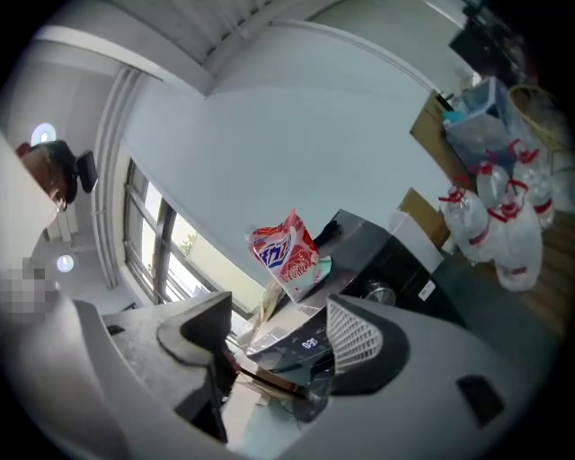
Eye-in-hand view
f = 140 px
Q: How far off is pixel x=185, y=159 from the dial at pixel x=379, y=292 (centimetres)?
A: 164.9
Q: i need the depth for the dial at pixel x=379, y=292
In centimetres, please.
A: 19.7
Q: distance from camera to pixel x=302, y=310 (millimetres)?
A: 309
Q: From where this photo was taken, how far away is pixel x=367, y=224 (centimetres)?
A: 29.6
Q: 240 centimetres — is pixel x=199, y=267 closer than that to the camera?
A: yes
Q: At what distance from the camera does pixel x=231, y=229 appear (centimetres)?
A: 114.6
